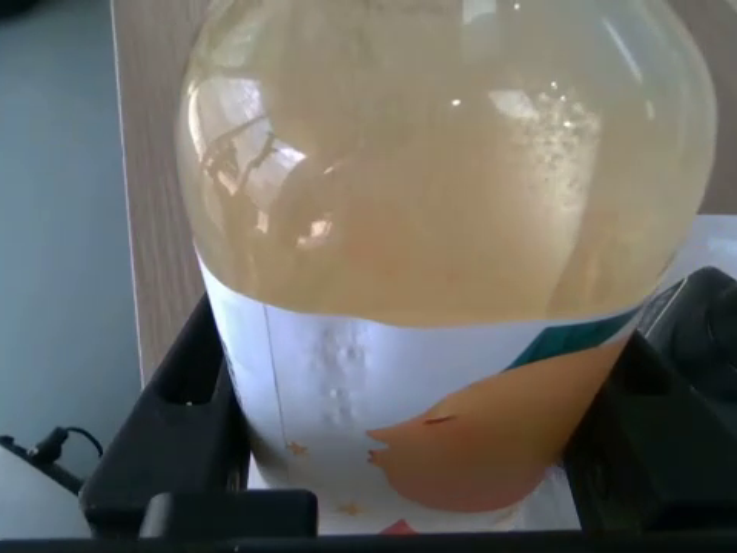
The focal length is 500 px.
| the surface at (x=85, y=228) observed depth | 90 centimeters |
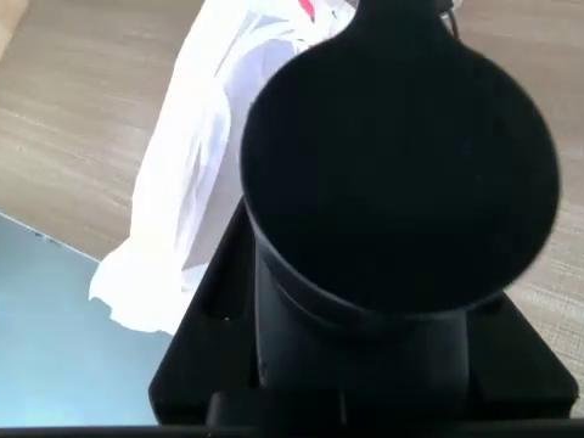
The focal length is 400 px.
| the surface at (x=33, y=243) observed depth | 121 centimeters |
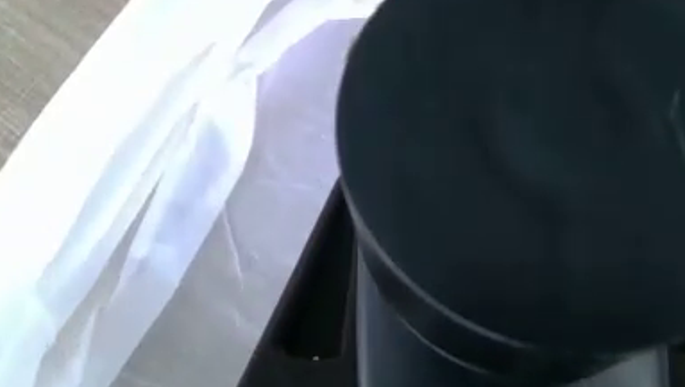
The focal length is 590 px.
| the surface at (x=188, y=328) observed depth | 23 centimeters |
